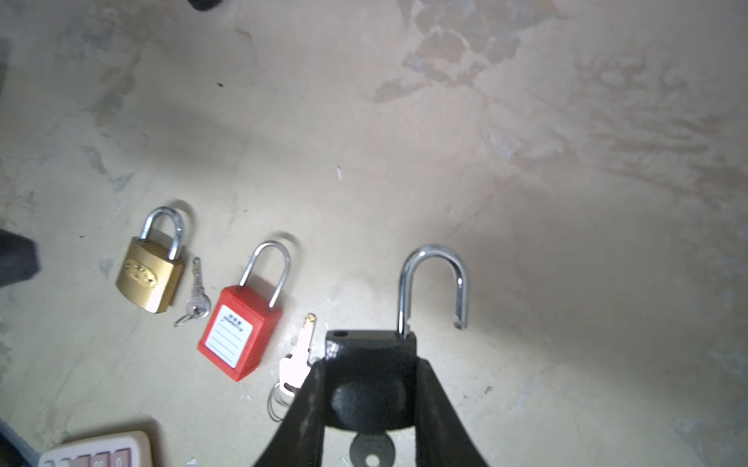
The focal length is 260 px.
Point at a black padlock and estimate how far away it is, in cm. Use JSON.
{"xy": [370, 355], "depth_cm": 8.6}
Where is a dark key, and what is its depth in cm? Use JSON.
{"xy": [371, 450], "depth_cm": 8.9}
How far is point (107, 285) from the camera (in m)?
0.229
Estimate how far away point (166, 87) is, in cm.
22.4
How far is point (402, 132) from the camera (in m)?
0.174
